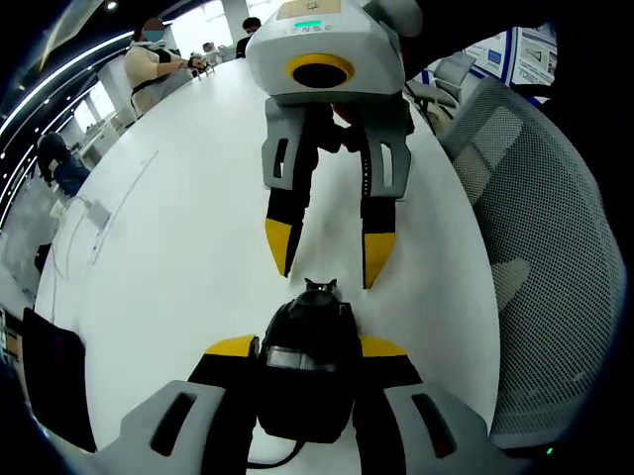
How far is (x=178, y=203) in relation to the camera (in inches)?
10.05

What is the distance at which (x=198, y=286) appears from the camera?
18.8 centimetres

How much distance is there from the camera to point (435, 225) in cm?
19.7

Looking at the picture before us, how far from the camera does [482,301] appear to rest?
0.15 meters

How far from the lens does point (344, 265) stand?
186 mm

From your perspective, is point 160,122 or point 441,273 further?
point 160,122

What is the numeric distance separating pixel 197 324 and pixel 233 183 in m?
0.18

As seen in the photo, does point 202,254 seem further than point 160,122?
No

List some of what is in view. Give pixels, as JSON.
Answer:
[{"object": "blade hook", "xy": [321, 290]}, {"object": "mesh chair", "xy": [535, 258]}]

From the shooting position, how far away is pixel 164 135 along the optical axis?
0.42 meters

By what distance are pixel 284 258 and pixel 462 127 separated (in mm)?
321

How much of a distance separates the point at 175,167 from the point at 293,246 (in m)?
0.31

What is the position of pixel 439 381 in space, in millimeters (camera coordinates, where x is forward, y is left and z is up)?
(124, -107, -118)

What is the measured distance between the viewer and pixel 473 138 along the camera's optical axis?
220mm

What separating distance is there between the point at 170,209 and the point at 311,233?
0.21 m

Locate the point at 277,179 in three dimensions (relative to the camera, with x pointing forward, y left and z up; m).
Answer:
(0.136, 0.023, 0.042)

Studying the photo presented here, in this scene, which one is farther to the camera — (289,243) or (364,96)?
(289,243)

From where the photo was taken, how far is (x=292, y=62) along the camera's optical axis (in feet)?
0.20
